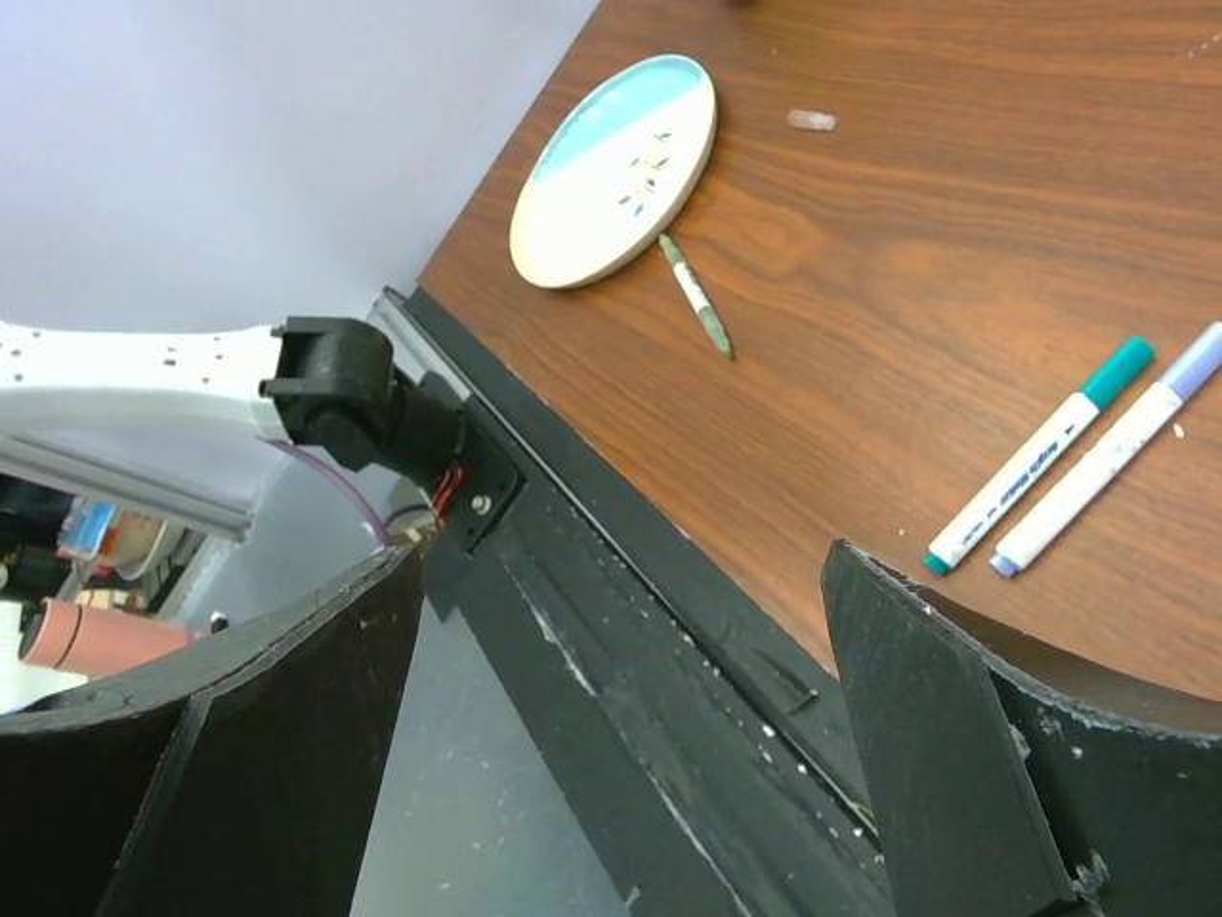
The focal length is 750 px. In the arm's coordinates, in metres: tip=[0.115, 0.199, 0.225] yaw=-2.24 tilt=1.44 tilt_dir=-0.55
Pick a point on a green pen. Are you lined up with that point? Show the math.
Green pen: at (690, 285)
Where the gripper would land if lowered straight down: (978, 722)
Gap right in the picture: about -0.112 m
Gap up in the picture: about 0.282 m
Picture right, in the arm's axes = (cos(yaw), sin(yaw)) = (cos(-2.24), sin(-2.24)) = (-0.620, -0.784)
Picture up, in the arm's axes = (-sin(yaw), cos(yaw)) = (0.784, -0.620)
Move = gap right * picture right + gap up * picture up = -0.112 * (-0.620, -0.784) + 0.282 * (0.784, -0.620) = (0.291, -0.087) m
Goal = tip + move = (0.115, 0.199) + (0.291, -0.087) = (0.406, 0.112) m
Distance to move = sqrt(0.291^2 + (-0.087)^2) = 0.304 m
Lined up (within 0.02 m)? 0.304 >= 0.02, so no
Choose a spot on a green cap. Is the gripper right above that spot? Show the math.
Green cap: at (1135, 354)
Where the gripper would land if lowered straight down: (978, 722)
Gap right in the picture: about 0.093 m
Gap up in the picture: about 0.128 m
Picture right, in the arm's axes = (cos(yaw), sin(yaw)) = (cos(-2.24), sin(-2.24)) = (-0.620, -0.784)
Picture up, in the arm's axes = (-sin(yaw), cos(yaw)) = (0.784, -0.620)
Move = gap right * picture right + gap up * picture up = 0.093 * (-0.620, -0.784) + 0.128 * (0.784, -0.620) = (0.043, -0.152) m
Goal = tip + move = (0.115, 0.199) + (0.043, -0.152) = (0.158, 0.047) m
Distance to move = sqrt(0.043^2 + (-0.152)^2) = 0.158 m
Lined up (within 0.02 m)? 0.158 >= 0.02, so no
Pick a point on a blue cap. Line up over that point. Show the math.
Blue cap: at (1177, 381)
Where the gripper would land if lowered straight down: (978, 722)
Gap right in the picture: about 0.101 m
Gap up in the picture: about 0.111 m
Picture right, in the arm's axes = (cos(yaw), sin(yaw)) = (cos(-2.24), sin(-2.24)) = (-0.620, -0.784)
Picture up, in the arm's axes = (-sin(yaw), cos(yaw)) = (0.784, -0.620)
Move = gap right * picture right + gap up * picture up = 0.101 * (-0.620, -0.784) + 0.111 * (0.784, -0.620) = (0.024, -0.148) m
Goal = tip + move = (0.115, 0.199) + (0.024, -0.148) = (0.139, 0.051) m
Distance to move = sqrt(0.024^2 + (-0.148)^2) = 0.150 m
Lined up before moving (within 0.02 m)? 0.150 >= 0.02, so no
